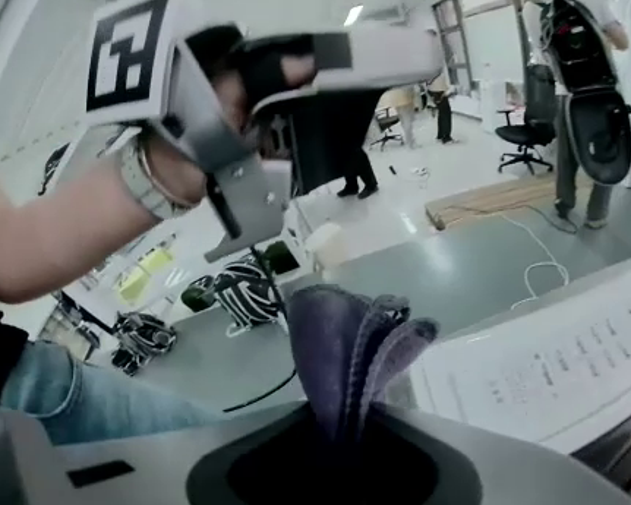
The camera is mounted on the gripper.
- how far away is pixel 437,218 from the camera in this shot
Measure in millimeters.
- 1681 millimeters
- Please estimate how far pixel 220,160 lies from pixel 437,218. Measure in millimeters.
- 1885 millimeters
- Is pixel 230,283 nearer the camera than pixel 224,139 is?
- No
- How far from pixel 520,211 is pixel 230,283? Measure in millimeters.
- 1879 millimeters
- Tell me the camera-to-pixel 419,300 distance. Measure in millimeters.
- 1020 millimeters
